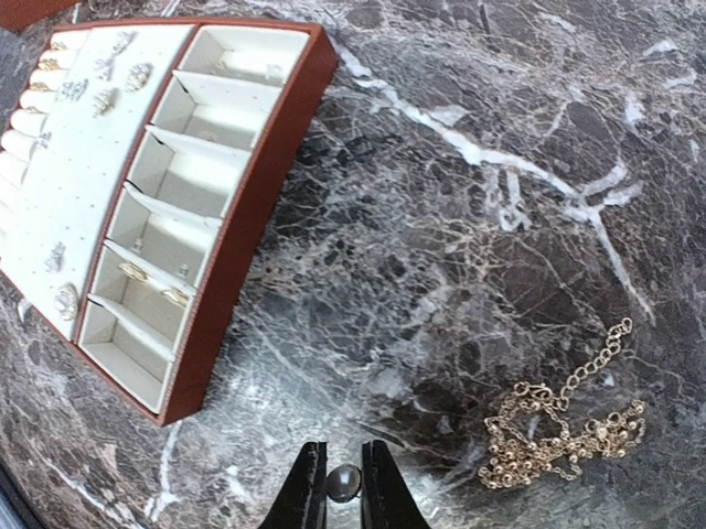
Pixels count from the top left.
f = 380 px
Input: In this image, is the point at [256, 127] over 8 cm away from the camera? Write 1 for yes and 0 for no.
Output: 1
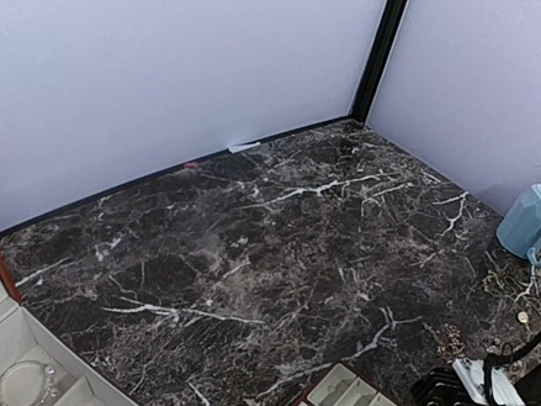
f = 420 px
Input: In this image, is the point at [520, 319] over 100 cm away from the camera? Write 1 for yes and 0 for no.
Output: 0
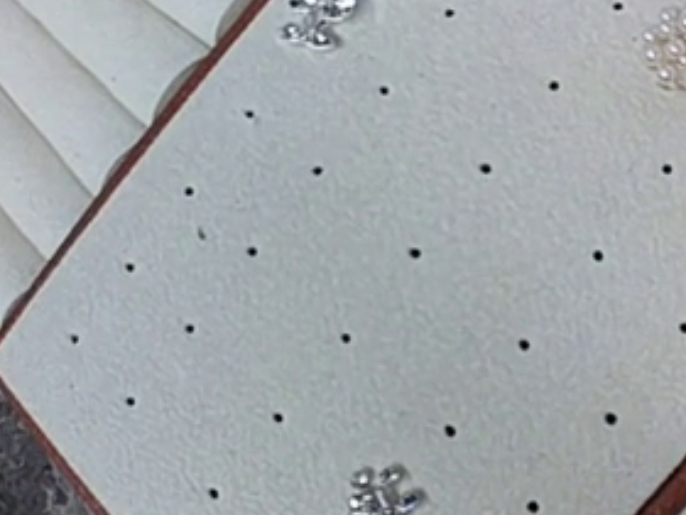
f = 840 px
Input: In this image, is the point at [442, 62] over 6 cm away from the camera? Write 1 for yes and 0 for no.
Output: 1
